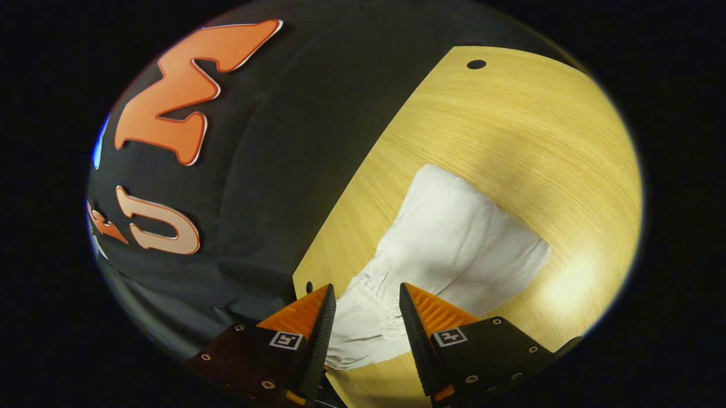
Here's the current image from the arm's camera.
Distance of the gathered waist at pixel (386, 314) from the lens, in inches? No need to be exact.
About 9in.
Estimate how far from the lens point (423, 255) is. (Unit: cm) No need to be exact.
24cm from the camera.
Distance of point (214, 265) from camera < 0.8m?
Yes.
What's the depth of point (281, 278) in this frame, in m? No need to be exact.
It's 0.68m away.
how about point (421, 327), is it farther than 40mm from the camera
Yes.
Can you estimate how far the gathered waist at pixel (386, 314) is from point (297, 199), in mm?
About 366mm apart.
